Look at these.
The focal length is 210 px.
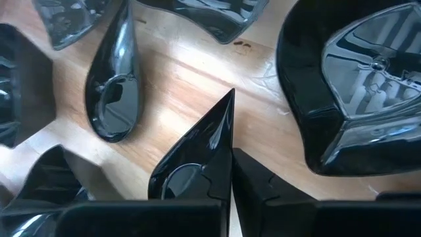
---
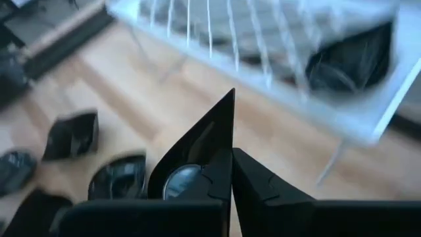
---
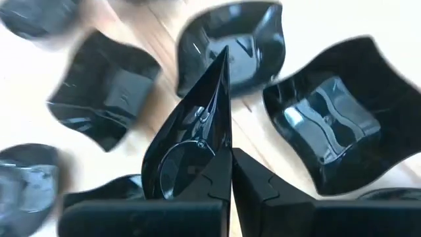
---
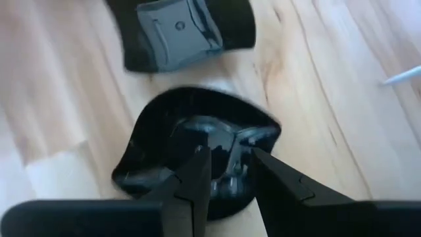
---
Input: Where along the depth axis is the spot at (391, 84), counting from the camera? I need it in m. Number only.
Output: 0.181
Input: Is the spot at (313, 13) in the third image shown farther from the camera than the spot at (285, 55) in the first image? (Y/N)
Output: Y.
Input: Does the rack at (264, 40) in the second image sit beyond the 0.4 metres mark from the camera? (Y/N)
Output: N.
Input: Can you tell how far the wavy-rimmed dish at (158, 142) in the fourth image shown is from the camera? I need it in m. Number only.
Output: 0.135
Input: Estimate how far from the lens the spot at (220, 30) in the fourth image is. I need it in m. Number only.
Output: 0.162
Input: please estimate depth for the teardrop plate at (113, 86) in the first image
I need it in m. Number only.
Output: 0.144
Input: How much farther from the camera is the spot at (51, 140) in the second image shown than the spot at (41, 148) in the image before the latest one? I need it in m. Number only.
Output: 0.157
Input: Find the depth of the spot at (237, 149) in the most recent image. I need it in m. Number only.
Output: 0.145
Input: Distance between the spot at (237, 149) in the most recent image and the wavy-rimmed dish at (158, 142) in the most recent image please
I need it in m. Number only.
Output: 0.053
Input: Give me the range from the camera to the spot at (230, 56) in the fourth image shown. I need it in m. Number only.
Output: 0.168
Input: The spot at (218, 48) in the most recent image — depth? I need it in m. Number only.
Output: 0.155
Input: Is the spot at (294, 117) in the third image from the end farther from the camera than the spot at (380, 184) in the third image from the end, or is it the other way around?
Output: spot at (294, 117) in the third image from the end
